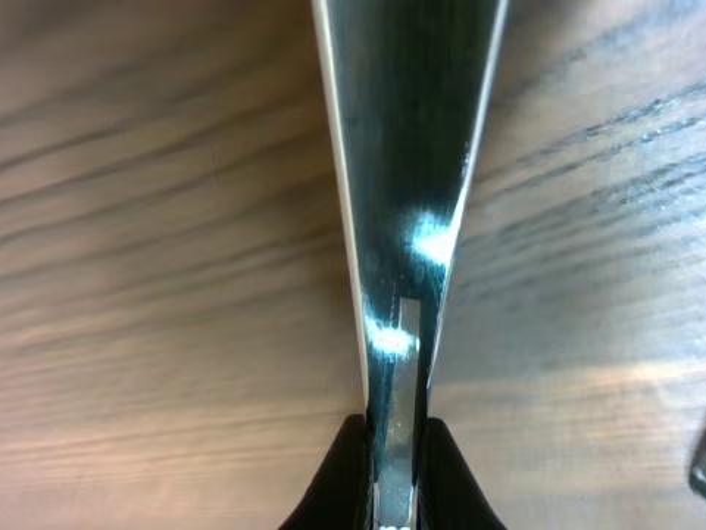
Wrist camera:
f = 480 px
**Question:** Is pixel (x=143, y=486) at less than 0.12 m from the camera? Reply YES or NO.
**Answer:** NO

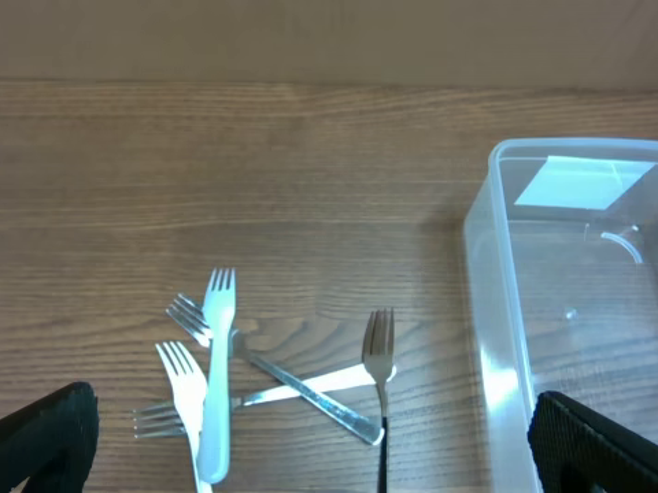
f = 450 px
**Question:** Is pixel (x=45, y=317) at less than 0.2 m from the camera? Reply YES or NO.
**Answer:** NO

